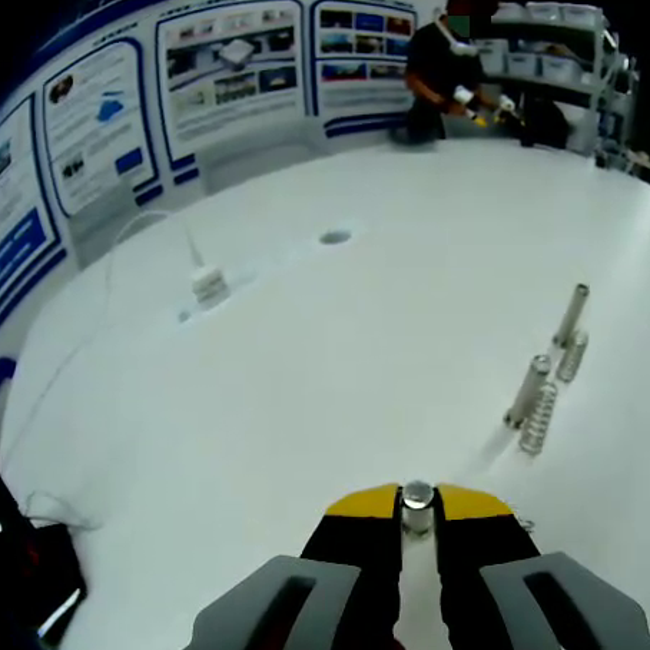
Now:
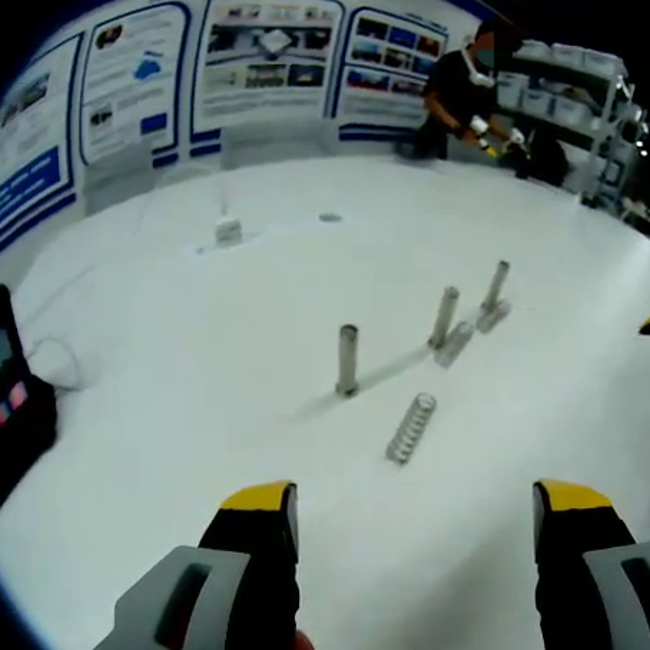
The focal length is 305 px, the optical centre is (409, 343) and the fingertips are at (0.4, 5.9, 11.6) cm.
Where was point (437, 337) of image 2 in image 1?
[518, 414]
